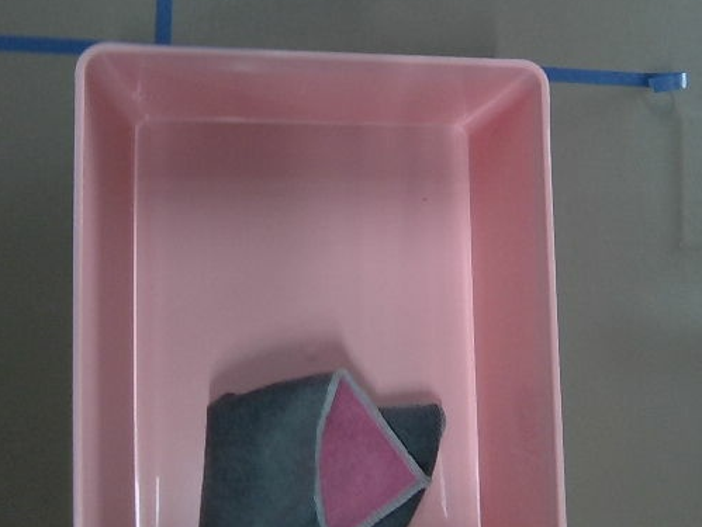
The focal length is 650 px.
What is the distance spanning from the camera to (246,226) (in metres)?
0.42

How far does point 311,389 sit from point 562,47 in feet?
0.98

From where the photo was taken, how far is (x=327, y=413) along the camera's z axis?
1.285ft

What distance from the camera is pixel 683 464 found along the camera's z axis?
1.510 ft

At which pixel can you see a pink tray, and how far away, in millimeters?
(517, 332), 384 millimeters

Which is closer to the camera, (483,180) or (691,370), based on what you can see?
(483,180)

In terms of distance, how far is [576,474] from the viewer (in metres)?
0.45

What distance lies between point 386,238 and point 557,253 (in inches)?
4.83

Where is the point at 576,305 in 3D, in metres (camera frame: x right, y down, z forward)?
(0.157, 0.029, 0.454)

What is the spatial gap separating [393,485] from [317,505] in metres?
0.05

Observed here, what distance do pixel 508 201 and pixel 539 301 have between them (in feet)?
0.22

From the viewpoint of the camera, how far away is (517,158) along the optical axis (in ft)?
1.25

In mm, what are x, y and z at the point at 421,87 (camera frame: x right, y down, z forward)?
(41, -103, 376)

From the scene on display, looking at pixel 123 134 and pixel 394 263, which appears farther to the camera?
pixel 394 263

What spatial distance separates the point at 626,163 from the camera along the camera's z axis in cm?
46.4

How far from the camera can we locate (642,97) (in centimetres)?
46.7

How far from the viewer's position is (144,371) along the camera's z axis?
1.339ft
